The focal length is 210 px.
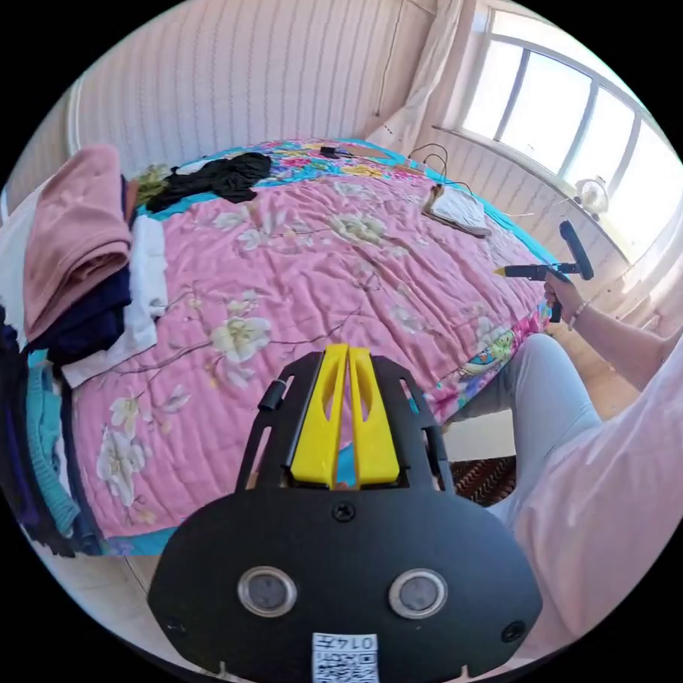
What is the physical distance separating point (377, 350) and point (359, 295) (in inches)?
4.50

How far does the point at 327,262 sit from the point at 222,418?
33.7 cm

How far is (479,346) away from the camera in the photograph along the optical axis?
355mm

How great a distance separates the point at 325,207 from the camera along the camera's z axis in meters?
0.535

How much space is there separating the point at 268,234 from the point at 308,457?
515mm

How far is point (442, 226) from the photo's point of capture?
1.879 feet

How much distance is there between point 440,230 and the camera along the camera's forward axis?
0.553 metres

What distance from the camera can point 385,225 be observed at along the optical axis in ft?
1.706

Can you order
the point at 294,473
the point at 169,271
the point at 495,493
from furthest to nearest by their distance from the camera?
the point at 169,271
the point at 495,493
the point at 294,473

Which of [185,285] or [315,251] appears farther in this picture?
[315,251]

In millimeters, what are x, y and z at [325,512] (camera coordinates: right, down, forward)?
(-5, 44, 45)

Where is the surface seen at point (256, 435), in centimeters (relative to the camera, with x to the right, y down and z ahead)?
(-3.2, 3.4, 7.1)

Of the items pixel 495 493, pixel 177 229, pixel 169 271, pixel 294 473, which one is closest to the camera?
pixel 294 473

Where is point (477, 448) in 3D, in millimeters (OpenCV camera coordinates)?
(610, 481, 768)

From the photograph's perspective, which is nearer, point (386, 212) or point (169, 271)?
point (169, 271)

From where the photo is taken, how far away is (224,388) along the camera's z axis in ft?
0.861

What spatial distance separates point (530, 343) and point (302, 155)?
1308 millimetres

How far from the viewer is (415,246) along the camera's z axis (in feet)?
1.545

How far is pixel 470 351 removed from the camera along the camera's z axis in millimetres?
345

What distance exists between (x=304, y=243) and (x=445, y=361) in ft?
1.238

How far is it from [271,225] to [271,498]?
56.3cm

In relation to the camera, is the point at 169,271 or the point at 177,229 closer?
the point at 169,271

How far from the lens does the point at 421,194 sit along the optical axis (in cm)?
69.1
